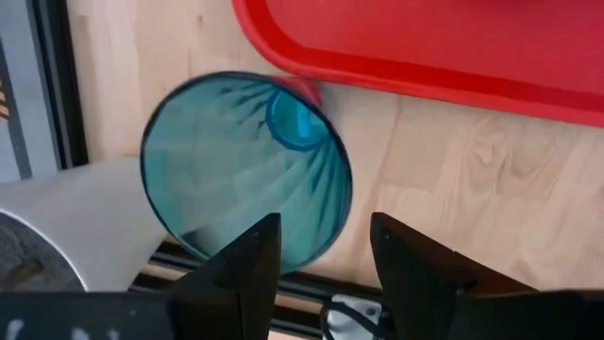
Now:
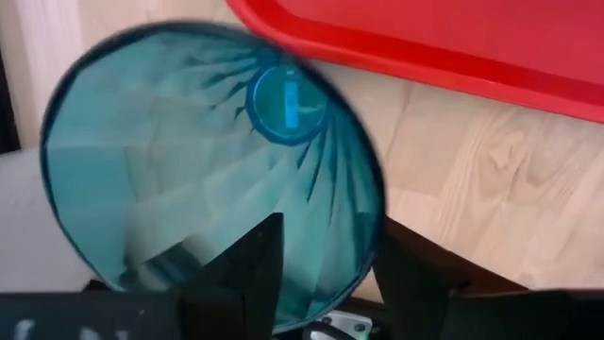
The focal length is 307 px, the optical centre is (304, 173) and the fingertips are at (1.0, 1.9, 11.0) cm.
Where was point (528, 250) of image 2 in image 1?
[520, 238]
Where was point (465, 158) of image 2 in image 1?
[455, 156]
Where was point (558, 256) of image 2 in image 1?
[549, 243]
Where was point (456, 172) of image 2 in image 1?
[447, 169]
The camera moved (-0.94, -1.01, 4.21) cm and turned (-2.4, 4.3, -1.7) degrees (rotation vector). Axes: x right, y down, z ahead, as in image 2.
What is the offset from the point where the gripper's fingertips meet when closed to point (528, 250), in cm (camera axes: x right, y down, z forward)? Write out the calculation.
Match in image 1: (520, 238)
Lens distortion: small
With the camera's turn undone = (520, 238) rotated by (2.4, -4.3, 1.7) degrees = (484, 228)
Parallax in x = 484 - 528 = -44 px
Pixels from centre = 484 - 304 = 180 px
Depth = (focal length · move right - pixels from centre · move ahead) / parallax = (307 · (-0.94) - 180 · 4.21) / (-44) = (-288.58 - 757.8) / (-44) = -1046.38 / (-44) = 23.8 cm
Right of the camera ≈ 17.6 cm
Down from the camera ≈ 6.1 cm
From the fingertips = (right, down, depth) - fingertips = (17.6, 6.1, 23.8) - (1.0, 1.9, 11.0) = (16.6, 4.2, 12.8) cm
Between the fingers? no
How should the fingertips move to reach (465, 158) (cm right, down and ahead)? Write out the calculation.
Match in image 1: (455, 156)
Lens distortion: small
With the camera's turn undone = (455, 156) rotated by (2.4, -4.3, 1.7) degrees = (428, 148)
Parallax in x = 428 - 465 = -37 px
Pixels from centre = 428 - 304 = 124 px
Depth = (focal length · move right - pixels from centre · move ahead) / parallax = (307 · (-0.94) - 124 · 4.21) / (-37) = (-288.58 - 522.04) / (-37) = -810.62 / (-37) = 21.9 cm
Right of the camera = (x - centre x) · depth / focal length = (465 - 304) · 21.9 / 307 = 11.5 cm
Down from the camera = (y - centre y) · depth / focal length = (158 - 173) · 21.9 / 307 = -1.1 cm
From the fingertips = (right, down, depth) - fingertips = (11.5, -1.1, 21.9) - (1.0, 1.9, 11.0) = (10.5, -3.0, 10.9) cm
Between the fingers? no
